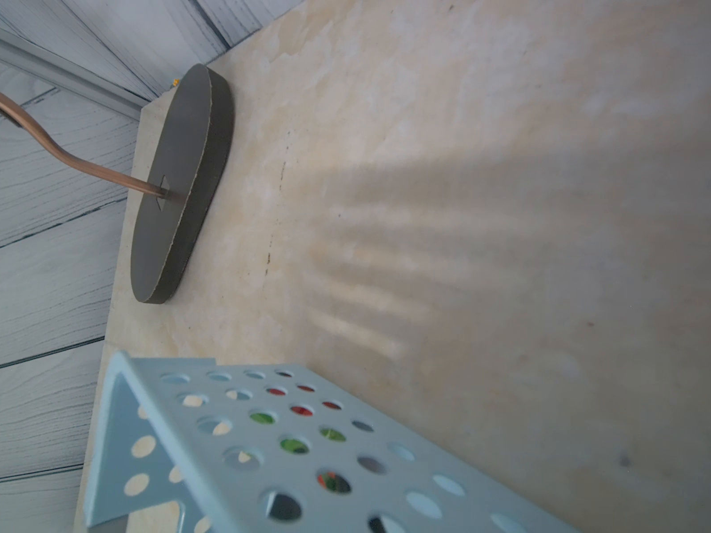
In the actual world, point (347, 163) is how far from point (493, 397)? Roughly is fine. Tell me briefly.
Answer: distance from point (347, 163) to point (493, 397) is roughly 0.11 metres
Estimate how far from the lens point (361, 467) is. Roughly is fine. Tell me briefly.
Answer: From where the picture was taken, point (361, 467) is about 0.08 metres away.
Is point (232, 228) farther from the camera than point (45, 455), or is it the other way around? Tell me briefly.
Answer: Of point (232, 228) and point (45, 455), the one sitting further away is point (45, 455).
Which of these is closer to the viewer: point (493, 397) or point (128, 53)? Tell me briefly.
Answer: Looking at point (493, 397) and point (128, 53), the camera sits closer to point (493, 397).
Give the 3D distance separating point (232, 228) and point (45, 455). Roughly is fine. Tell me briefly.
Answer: Taking depth into account, point (232, 228) and point (45, 455) are 0.57 metres apart.
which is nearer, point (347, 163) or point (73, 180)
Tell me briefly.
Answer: Between point (347, 163) and point (73, 180), the lens is nearest to point (347, 163).
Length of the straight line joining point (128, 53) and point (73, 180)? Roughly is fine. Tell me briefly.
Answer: The segment joining point (128, 53) and point (73, 180) has a length of 0.20 metres.
